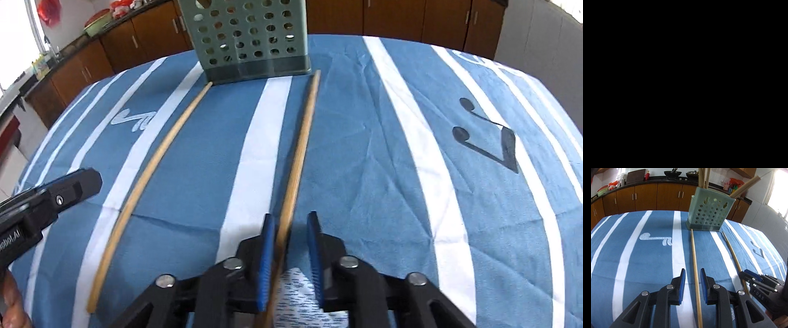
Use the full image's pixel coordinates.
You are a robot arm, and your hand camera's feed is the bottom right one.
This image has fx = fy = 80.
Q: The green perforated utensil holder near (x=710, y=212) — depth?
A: 239 millimetres
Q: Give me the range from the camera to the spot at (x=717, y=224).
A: 283 millimetres
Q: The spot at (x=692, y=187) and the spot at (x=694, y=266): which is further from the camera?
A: The spot at (x=692, y=187)
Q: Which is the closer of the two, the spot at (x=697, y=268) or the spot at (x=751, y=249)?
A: The spot at (x=697, y=268)
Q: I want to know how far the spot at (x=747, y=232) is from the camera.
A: 405 millimetres
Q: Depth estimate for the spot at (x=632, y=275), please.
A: 134 millimetres
